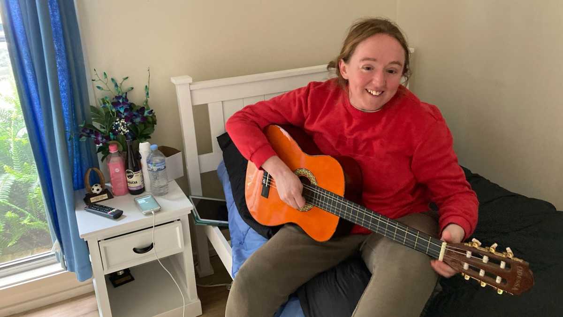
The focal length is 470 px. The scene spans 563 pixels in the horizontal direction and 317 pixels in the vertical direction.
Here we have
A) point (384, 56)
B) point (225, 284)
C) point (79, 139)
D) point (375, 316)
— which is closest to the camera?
point (375, 316)

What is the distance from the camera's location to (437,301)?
4.19ft

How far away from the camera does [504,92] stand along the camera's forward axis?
206 cm

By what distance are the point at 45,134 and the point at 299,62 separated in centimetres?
119

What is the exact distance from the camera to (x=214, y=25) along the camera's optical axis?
2059 millimetres

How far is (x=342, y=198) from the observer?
4.39ft

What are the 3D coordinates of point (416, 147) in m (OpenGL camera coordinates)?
(0.40, 0.03, -1.38)

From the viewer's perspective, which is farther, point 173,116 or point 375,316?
point 173,116

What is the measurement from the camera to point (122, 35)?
1.90 meters

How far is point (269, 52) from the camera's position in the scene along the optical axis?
222 cm

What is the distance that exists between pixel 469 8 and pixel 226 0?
1099mm

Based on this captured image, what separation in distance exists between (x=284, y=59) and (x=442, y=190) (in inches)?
46.0

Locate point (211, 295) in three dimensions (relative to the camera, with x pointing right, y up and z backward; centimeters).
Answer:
(-31, -61, -211)

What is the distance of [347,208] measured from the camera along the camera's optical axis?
4.34 ft

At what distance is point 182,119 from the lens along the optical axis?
1.99 metres

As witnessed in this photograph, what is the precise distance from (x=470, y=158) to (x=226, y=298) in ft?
4.37

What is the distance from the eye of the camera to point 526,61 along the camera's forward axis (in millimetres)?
1943

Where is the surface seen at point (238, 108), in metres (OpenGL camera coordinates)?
(-0.19, 0.22, -2.10)

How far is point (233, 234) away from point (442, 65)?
4.53ft

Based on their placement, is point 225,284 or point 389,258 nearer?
point 389,258

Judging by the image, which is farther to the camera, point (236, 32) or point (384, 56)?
point (236, 32)

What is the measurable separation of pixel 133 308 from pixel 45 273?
459 millimetres

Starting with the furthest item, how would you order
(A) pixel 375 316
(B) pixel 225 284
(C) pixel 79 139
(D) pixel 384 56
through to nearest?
(B) pixel 225 284 → (C) pixel 79 139 → (D) pixel 384 56 → (A) pixel 375 316
